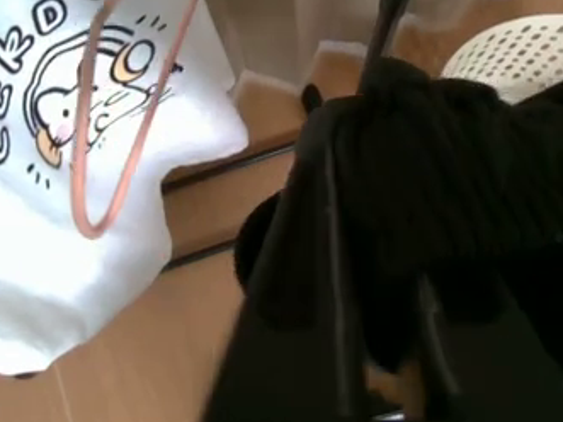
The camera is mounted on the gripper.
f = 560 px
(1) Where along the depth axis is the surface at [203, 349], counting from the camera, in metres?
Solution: About 1.188 m.
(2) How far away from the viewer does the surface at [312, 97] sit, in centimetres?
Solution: The camera is 124.4 cm from the surface at [312, 97].
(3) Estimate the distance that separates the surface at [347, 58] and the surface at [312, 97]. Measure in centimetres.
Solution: About 13.7 cm apart.
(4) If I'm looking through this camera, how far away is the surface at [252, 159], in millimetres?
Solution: Close to 1239 mm.
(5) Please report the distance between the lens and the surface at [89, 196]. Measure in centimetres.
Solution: It's roughly 59.4 cm from the lens.
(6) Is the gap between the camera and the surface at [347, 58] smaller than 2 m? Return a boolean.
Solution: True
